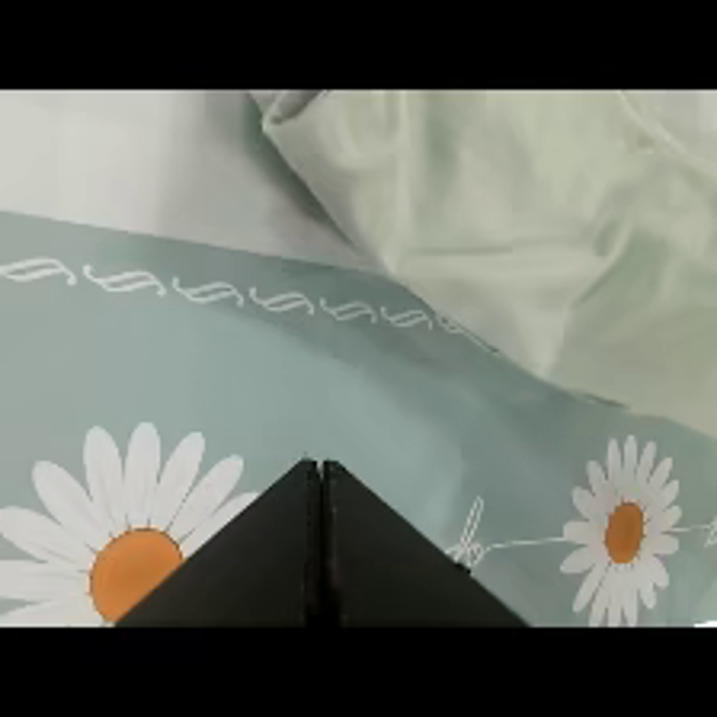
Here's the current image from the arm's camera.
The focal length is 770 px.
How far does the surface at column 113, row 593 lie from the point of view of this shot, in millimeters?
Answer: Approximately 292 millimeters.
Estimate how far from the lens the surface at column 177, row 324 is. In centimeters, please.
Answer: Approximately 30.3 centimeters.
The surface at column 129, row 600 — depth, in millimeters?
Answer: Approximately 296 millimeters.
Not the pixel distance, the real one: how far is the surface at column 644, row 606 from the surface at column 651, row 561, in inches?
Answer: Approximately 1.1 inches.
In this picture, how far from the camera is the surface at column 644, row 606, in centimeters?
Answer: Approximately 48.9 centimeters.
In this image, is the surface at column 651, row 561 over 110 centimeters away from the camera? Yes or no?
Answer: No.
